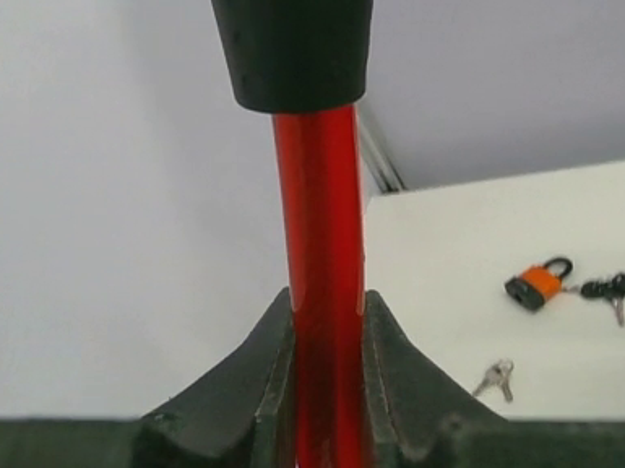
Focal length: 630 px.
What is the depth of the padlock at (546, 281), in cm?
70.6
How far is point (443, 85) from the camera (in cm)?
86.3
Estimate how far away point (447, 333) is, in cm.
70.1
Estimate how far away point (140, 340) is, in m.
0.607
